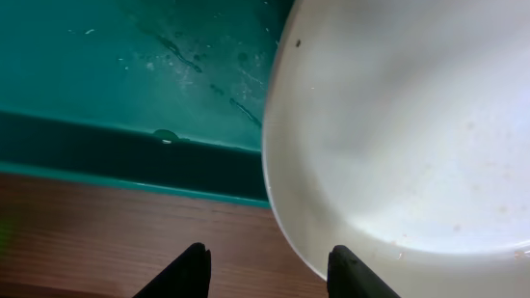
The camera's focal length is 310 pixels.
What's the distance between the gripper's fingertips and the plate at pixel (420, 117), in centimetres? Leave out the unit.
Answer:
7.4
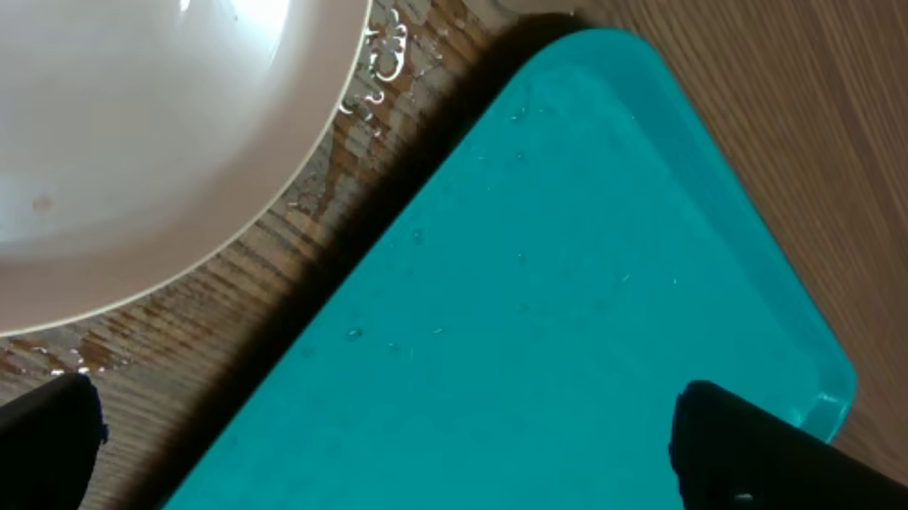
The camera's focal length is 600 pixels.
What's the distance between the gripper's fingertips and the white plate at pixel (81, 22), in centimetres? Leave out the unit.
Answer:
12.3
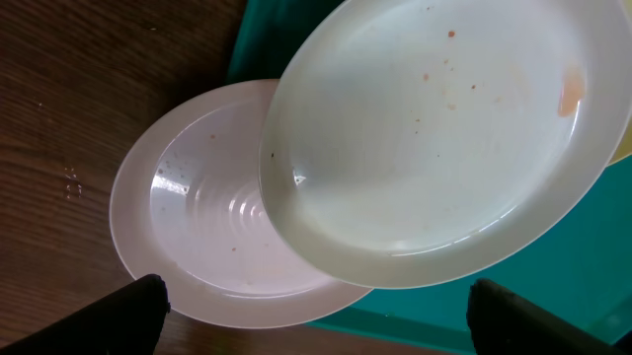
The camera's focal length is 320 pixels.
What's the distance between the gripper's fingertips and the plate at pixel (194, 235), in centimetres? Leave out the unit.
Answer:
13.3
